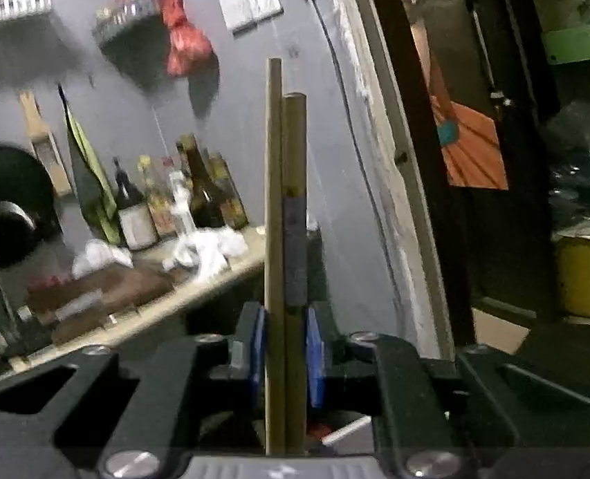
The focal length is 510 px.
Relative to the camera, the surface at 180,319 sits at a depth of 1.1 meters.
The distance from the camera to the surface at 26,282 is 1.3 meters.
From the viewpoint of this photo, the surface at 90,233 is 1.4 meters away.
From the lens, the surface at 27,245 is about 1.2 meters away.
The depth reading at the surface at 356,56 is 0.9 meters.
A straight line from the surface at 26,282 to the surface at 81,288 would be 0.3 meters long.
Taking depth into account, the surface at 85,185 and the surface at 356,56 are 0.8 meters apart.
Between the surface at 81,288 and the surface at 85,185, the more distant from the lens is the surface at 85,185.
